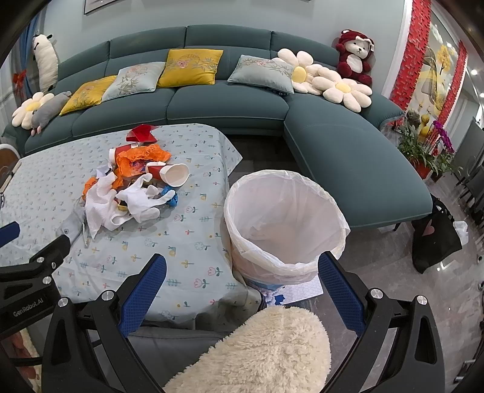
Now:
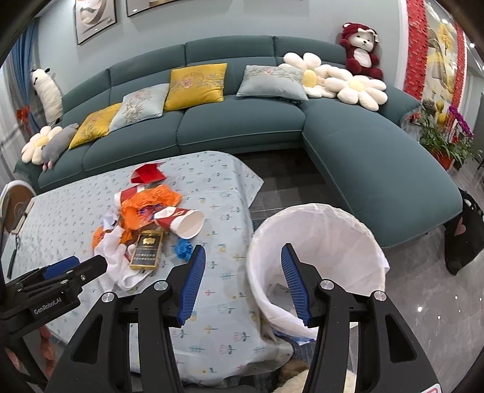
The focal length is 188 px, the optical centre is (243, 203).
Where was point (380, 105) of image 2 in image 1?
[363, 108]
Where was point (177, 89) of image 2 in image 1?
[172, 68]
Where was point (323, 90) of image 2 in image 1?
[310, 87]
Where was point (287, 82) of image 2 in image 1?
[277, 75]
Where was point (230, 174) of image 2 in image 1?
[214, 142]
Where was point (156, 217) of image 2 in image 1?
[148, 165]
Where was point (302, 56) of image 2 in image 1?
[295, 54]
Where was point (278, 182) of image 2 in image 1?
[255, 164]
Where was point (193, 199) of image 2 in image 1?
[180, 158]
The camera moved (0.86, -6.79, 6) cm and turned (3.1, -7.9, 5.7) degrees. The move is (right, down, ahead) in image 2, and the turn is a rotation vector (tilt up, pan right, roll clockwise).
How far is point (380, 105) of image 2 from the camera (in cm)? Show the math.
Same point in image 1: (363, 108)
Lens distortion: too large to triangulate
Estimated depth ≈ 94.4 cm
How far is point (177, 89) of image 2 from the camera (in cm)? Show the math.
Same point in image 1: (172, 68)
Lens distortion: too large to triangulate
Estimated depth ≈ 102.5 cm
